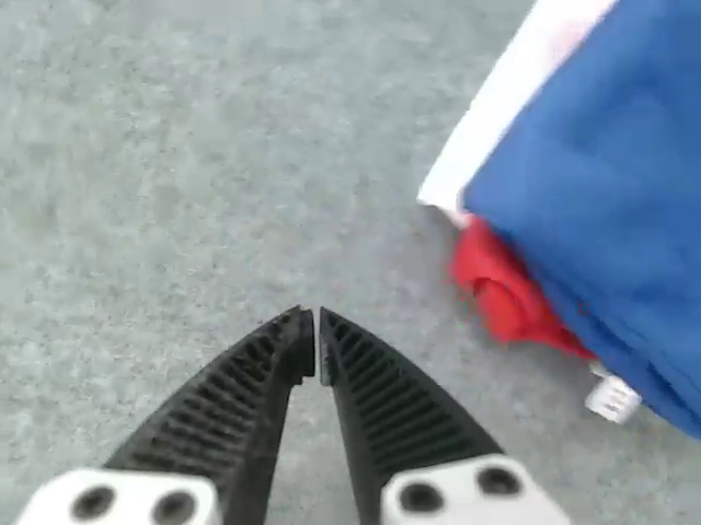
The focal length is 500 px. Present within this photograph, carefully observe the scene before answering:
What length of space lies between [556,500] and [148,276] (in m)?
0.228

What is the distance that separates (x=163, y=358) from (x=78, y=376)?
0.120 ft

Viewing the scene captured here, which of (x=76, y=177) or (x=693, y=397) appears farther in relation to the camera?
(x=76, y=177)

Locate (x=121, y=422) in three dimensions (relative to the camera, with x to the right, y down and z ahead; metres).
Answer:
(-0.099, 0.074, 0.222)

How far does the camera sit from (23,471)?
21.9cm

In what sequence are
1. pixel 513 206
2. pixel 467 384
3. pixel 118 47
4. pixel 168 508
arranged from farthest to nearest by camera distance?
pixel 467 384
pixel 118 47
pixel 513 206
pixel 168 508

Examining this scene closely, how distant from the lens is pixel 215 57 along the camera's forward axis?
0.213 metres

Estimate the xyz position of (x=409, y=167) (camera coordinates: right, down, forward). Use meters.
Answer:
(0.030, -0.041, 0.228)

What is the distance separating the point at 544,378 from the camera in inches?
9.78

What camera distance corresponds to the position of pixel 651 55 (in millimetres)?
174

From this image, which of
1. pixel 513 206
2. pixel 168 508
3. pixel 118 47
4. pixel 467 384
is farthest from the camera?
pixel 467 384

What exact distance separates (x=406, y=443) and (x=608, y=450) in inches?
8.61

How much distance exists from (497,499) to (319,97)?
183 mm

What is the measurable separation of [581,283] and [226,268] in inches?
5.64

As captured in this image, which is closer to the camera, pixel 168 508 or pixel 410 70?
pixel 168 508

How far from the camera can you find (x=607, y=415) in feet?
0.655

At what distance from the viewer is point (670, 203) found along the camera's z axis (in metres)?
0.175

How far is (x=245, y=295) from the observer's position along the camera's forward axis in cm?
22.4

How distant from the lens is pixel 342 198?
0.225 meters

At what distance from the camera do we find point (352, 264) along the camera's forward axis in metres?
0.229

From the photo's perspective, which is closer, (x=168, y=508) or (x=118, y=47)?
(x=168, y=508)

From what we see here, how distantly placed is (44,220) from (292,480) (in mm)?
161

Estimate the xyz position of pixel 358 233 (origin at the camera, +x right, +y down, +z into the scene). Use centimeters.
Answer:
(0.7, -1.1, 22.7)
